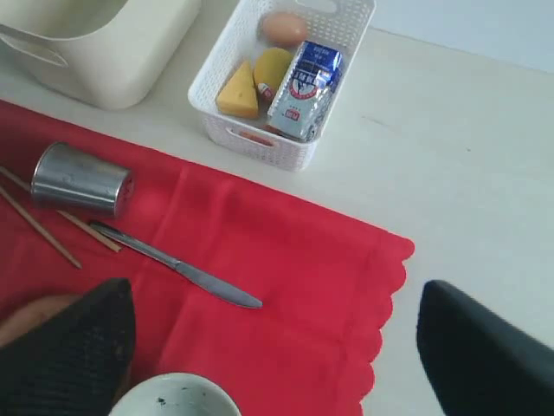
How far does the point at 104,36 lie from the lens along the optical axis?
409 millimetres

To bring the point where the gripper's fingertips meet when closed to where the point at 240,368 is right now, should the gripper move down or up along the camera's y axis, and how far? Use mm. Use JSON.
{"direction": "down", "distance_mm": 142}

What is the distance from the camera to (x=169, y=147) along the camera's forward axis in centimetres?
51.8

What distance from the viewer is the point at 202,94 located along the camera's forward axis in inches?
18.46

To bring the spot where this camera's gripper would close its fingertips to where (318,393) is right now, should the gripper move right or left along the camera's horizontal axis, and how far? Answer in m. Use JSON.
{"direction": "right", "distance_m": 0.043}

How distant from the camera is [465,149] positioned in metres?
0.515

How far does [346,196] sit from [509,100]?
24.7cm

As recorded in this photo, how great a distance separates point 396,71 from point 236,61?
0.207 meters

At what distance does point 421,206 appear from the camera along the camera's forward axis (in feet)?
1.600

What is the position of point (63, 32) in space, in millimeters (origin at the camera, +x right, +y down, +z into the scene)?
(-281, -211, 573)

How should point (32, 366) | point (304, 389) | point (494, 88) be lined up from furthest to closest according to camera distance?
point (494, 88) > point (304, 389) > point (32, 366)

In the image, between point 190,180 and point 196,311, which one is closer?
point 196,311

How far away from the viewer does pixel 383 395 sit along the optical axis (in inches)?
16.37

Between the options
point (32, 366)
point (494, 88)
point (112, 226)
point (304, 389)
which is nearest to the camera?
point (32, 366)

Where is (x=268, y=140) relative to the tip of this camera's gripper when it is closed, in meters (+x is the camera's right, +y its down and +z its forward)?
(-0.006, -0.084, 0.321)

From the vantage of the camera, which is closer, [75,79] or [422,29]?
[75,79]

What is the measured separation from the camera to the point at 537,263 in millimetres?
463

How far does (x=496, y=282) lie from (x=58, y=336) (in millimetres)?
468

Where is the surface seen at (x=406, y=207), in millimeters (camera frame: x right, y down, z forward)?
(150, 19, 487)

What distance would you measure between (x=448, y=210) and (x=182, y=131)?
1.075 ft

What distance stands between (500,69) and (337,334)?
398mm

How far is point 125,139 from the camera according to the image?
0.522 m

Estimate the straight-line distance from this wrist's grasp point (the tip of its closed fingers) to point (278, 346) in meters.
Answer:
0.332

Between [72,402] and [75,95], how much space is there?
20.21 inches

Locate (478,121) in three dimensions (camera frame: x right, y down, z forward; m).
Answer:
(0.250, -0.085, 0.529)

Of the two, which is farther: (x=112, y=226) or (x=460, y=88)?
(x=460, y=88)

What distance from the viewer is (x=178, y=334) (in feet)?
1.421
